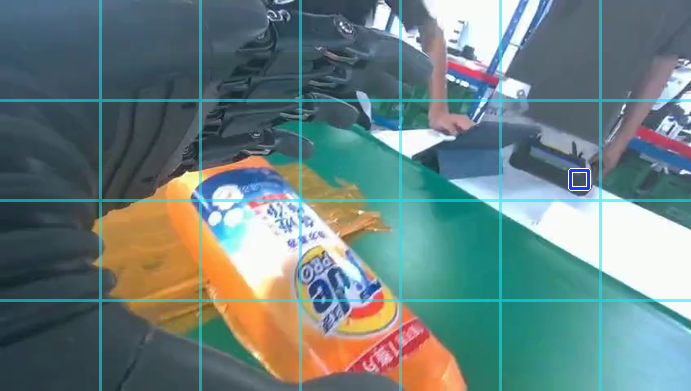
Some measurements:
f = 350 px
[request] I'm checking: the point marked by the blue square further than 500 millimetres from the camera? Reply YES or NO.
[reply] YES
